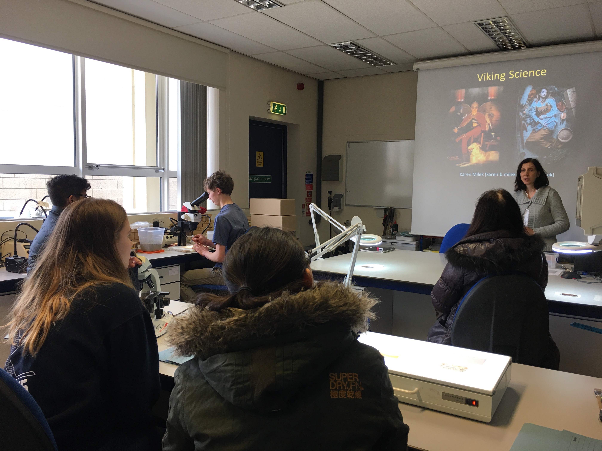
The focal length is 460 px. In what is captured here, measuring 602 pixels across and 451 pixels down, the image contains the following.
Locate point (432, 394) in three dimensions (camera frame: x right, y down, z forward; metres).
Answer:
(0.36, 0.46, 1.24)

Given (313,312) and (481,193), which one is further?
(481,193)

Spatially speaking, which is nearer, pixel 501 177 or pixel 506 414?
pixel 506 414

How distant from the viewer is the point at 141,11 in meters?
3.84

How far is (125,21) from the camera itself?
3934 mm

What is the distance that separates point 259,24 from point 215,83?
0.92 meters

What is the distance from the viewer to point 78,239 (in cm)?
133

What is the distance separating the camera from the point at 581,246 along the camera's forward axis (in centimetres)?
204

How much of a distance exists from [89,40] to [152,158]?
133 cm

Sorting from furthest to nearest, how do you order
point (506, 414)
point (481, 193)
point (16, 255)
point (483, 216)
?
point (481, 193) → point (16, 255) → point (483, 216) → point (506, 414)

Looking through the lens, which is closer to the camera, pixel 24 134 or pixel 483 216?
pixel 483 216

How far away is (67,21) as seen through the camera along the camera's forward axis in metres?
3.52

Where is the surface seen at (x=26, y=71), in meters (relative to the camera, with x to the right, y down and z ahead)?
(-2.18, -1.23, 3.64)

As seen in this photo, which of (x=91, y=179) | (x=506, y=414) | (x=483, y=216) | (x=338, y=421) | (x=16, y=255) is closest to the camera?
(x=338, y=421)

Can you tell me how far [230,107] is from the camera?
5043mm

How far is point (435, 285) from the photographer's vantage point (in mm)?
2223

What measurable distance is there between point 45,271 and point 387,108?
520cm

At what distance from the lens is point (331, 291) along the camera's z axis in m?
0.95

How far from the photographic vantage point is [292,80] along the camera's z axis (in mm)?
5926

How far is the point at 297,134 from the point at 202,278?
292 cm

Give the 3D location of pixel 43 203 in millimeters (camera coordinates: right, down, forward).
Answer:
(-1928, -164, 3434)

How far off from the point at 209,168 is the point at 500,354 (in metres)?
3.96

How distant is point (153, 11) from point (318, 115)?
301 centimetres
